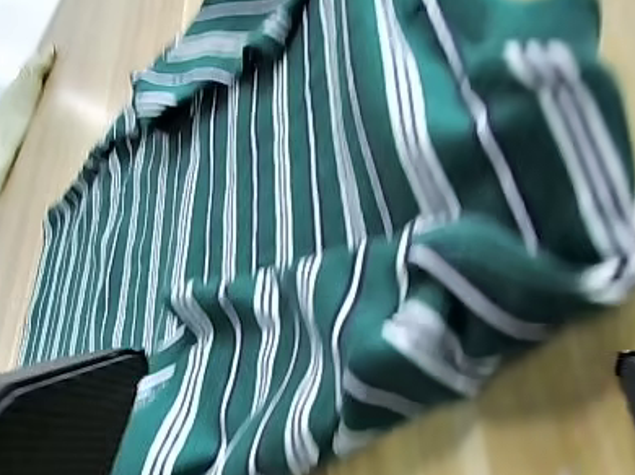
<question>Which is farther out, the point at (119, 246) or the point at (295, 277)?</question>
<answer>the point at (119, 246)</answer>
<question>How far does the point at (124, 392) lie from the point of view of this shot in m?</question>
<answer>0.089 m</answer>
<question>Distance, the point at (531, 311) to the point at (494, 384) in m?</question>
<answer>0.026 m</answer>
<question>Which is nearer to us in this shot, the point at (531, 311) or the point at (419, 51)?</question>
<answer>the point at (531, 311)</answer>
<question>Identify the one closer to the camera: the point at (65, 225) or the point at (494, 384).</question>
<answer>the point at (494, 384)</answer>
